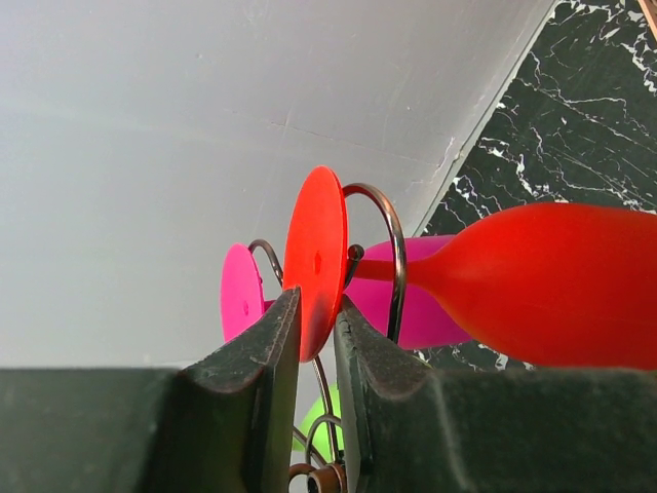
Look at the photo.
measured depth of the red foot disc at pixel (316, 248) = 15.4 centimetres
